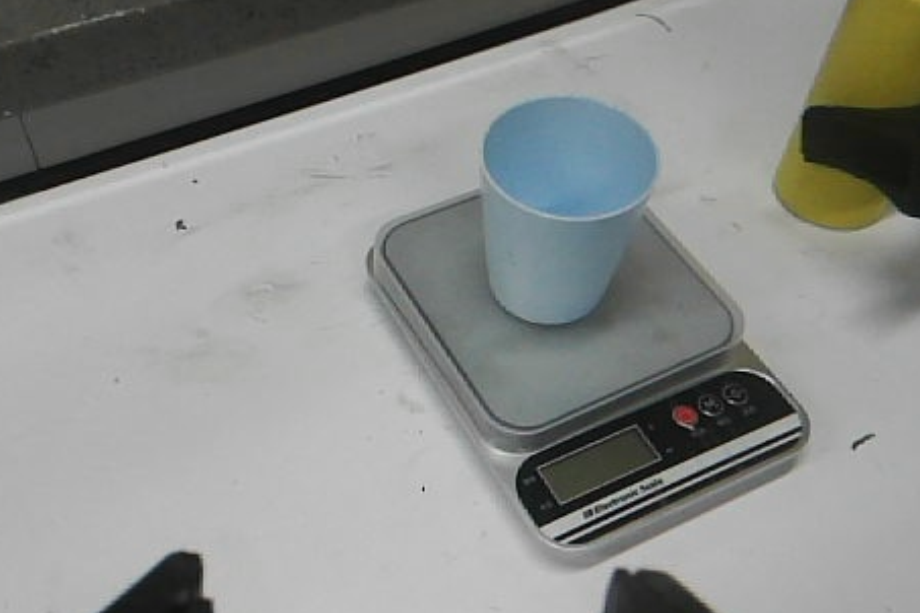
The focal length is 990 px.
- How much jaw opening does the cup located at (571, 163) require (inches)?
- 2.6in
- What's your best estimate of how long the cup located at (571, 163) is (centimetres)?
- 9.8cm
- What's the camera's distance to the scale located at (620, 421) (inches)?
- 18.0in
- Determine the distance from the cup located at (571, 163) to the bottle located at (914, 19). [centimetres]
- 16.8cm
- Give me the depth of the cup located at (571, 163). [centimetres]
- 45.7cm
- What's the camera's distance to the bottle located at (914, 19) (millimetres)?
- 457mm
